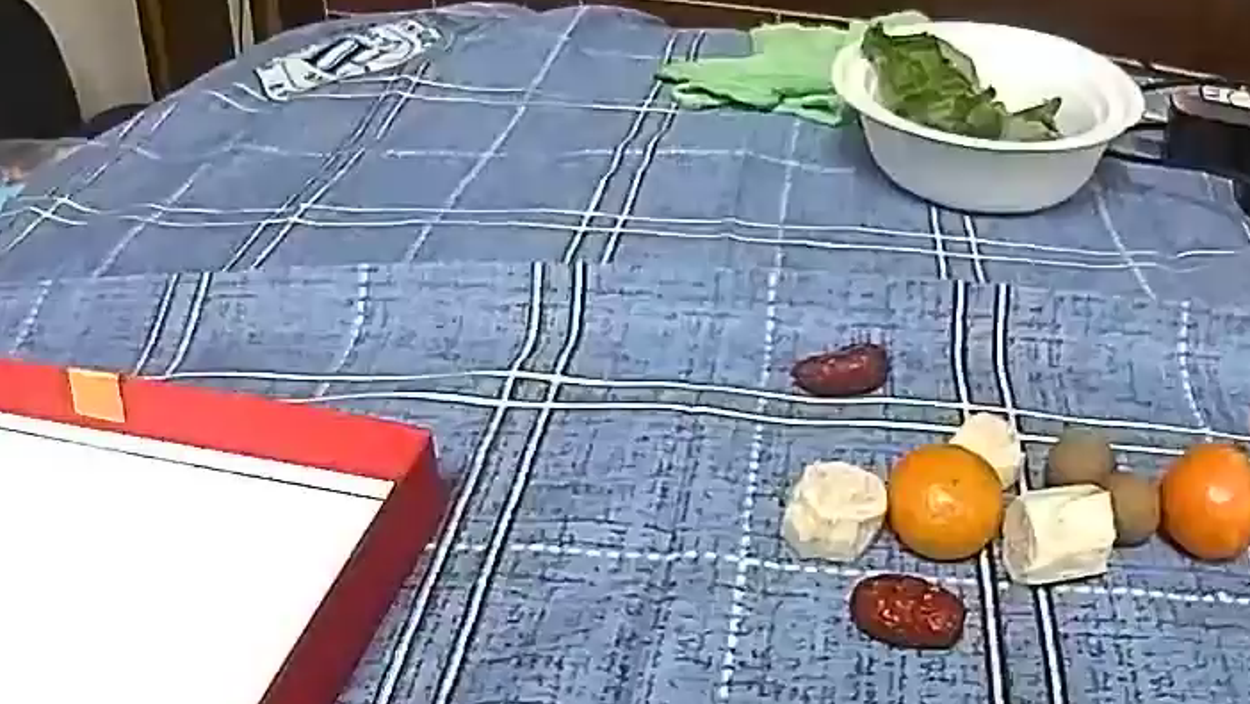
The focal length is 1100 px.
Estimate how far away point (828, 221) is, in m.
0.480
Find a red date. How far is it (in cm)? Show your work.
Location: (909, 613)
Edges: (850, 611), (964, 611)
Span in pixels = 964 - 850 = 114 px
Actual span ~ 2.9 cm
Depth = focal length * actual span / span in pixels = 1100 * 2.9 / 114 = 28.0 cm
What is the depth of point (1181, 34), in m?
0.776
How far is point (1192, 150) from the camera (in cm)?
54.3
